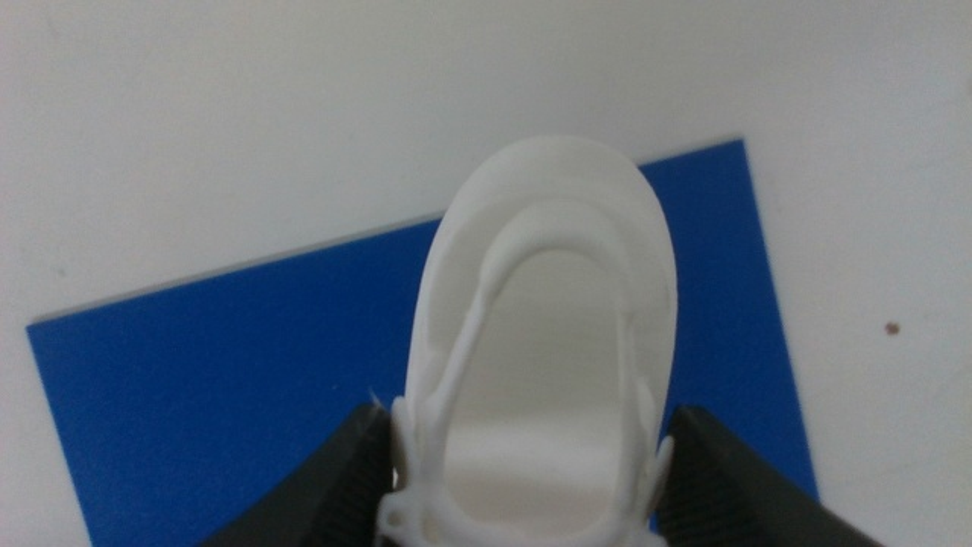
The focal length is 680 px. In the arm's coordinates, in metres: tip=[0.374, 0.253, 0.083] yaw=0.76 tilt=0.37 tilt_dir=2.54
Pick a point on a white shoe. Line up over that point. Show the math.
White shoe: pixel (532, 468)
Going straight down, the gripper lands at: (519, 454)
Offset right in the image ≈ 0.002 m
Offset up in the image ≈ -0.002 m
Image right, in the arm's axes = (cos(yaw), sin(yaw)) = (cos(0.76), sin(0.76)) = (0.725, 0.689)
Image up, in the arm's axes = (-sin(yaw), cos(yaw)) = (-0.689, 0.725)
Move = offset right · image right + offset up · image up = 0.002 · (0.725, 0.689) + (-0.002) · (-0.689, 0.725) = (0.003, 0.000) m
New position = tip + move = (0.374, 0.253) + (0.003, 0.000) = (0.377, 0.253) m
Distance to move = √(0.003² + 0.000²) = 0.003 m
Lined up already (within 0.02 m)? 0.003 < 0.02, so yes
